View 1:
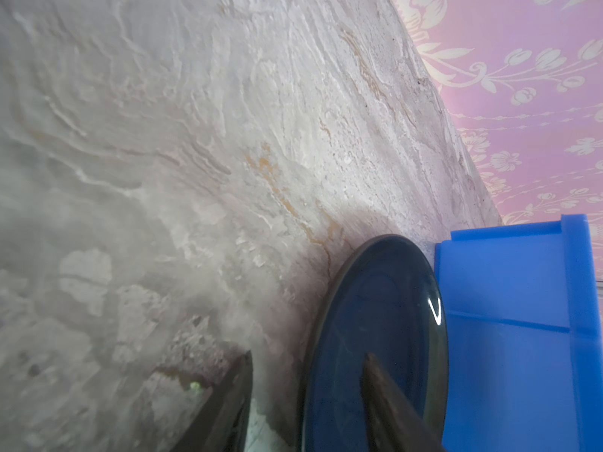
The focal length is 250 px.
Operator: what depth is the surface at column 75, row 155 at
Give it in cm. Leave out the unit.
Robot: 7.1
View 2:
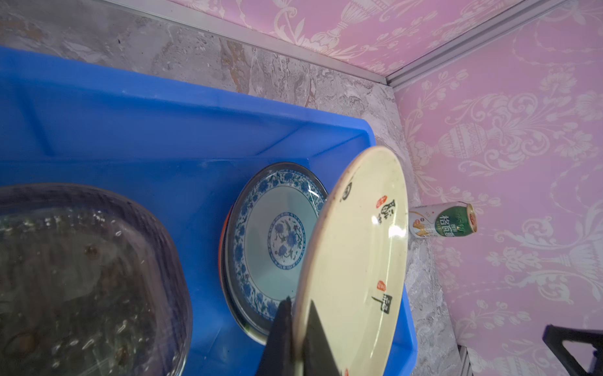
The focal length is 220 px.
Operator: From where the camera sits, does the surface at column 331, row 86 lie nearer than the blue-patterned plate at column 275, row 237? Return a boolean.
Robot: false
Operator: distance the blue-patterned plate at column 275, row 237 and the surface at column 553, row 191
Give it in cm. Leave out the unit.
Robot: 60.3
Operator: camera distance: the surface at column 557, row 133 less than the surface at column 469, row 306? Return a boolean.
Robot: true
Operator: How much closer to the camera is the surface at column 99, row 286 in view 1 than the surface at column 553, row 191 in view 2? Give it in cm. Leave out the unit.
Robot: 39.0
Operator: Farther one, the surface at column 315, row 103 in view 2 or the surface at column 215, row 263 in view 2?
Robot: surface at column 315, row 103 in view 2
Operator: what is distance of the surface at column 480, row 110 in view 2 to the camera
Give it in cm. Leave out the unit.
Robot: 51.7
